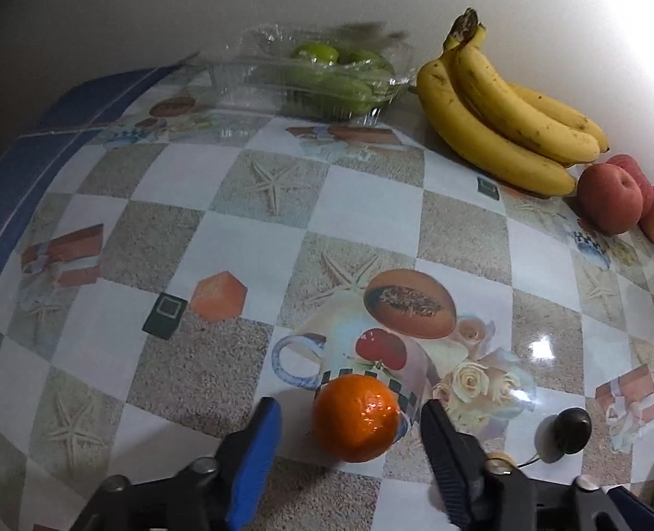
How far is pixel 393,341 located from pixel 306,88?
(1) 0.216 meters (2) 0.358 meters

1

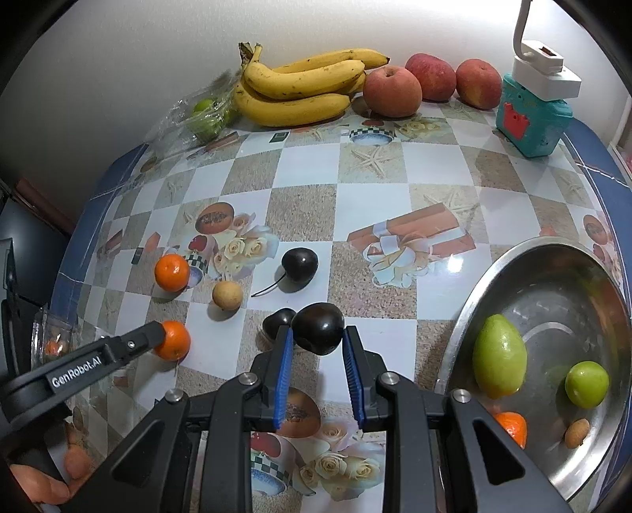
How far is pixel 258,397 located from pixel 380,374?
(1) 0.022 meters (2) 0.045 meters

2

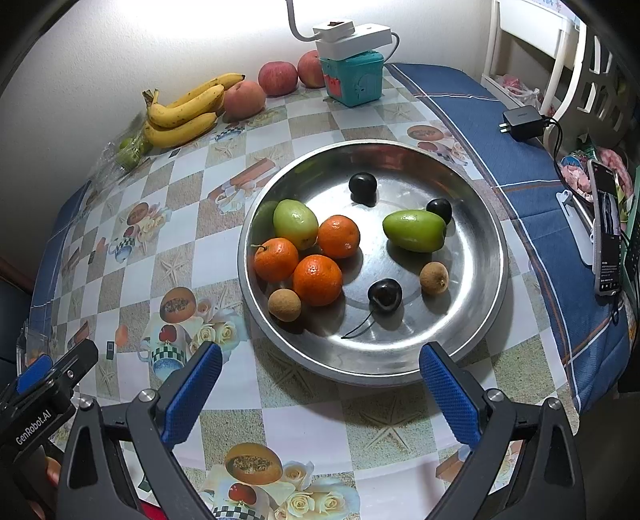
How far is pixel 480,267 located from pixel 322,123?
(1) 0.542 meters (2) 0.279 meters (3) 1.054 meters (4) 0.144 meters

2

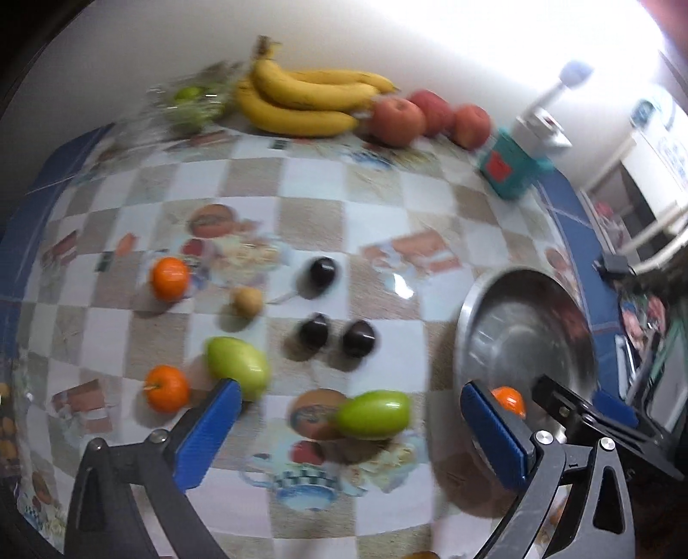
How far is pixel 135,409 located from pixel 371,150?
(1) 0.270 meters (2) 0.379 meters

2

